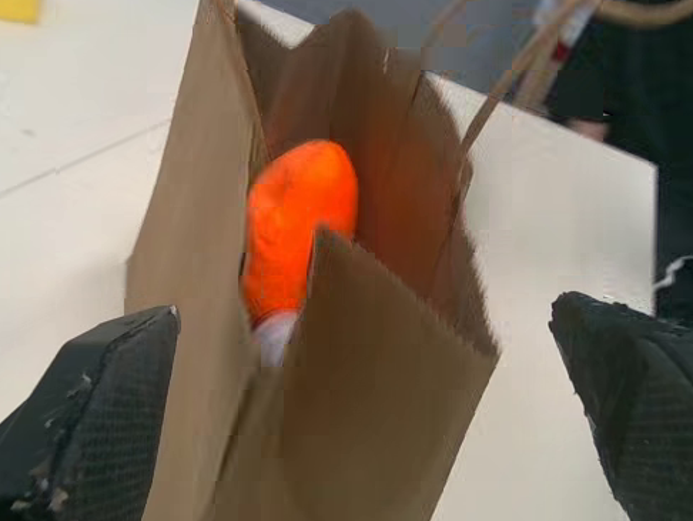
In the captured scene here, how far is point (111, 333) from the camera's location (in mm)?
78

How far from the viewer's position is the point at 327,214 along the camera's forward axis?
205 millimetres

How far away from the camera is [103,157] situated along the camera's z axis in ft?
1.291

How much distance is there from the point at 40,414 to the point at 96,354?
10 millimetres

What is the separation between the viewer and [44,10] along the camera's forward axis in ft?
1.837

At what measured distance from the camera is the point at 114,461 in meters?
0.068

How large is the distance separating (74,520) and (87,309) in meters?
0.247

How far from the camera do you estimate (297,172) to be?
0.201 metres

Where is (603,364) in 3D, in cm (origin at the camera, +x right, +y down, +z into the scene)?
(3.8, 1.6, 8.4)

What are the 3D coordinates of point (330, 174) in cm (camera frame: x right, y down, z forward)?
(-0.6, -3.1, 20.5)

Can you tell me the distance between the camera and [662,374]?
7.1cm

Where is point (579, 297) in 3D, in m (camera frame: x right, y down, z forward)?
(0.040, 0.006, 0.097)

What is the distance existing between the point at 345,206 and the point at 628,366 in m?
0.144

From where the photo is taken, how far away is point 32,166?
1.197 feet

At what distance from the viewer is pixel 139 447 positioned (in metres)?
0.077

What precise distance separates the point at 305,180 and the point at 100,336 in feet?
0.427
